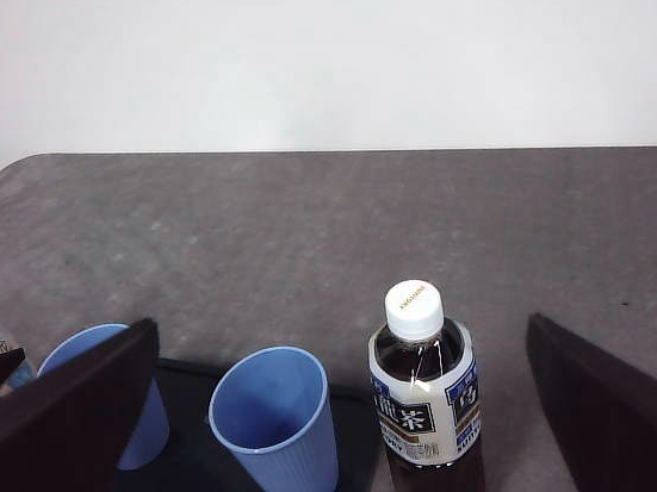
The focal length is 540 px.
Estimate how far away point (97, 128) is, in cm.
93.4
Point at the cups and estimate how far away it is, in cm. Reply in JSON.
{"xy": [277, 411], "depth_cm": 42.4}
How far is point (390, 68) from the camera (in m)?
0.739
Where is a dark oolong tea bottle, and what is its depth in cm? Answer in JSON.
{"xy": [425, 391], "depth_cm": 28.7}
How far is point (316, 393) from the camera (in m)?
0.393
